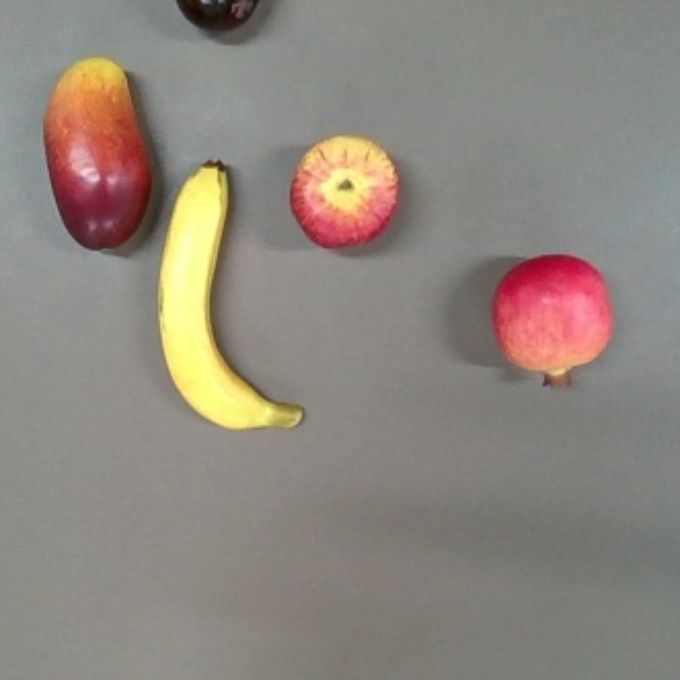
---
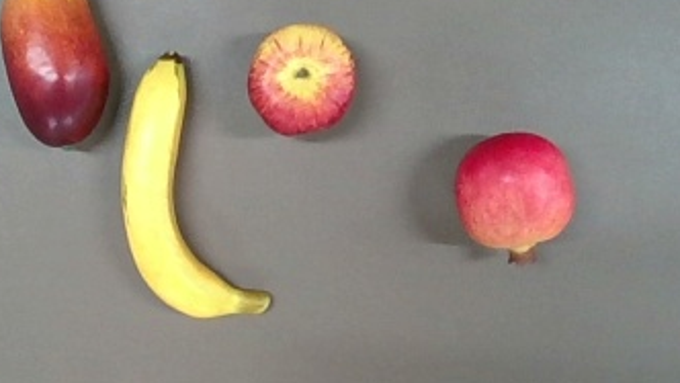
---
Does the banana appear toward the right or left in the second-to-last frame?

left

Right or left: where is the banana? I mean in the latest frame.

left

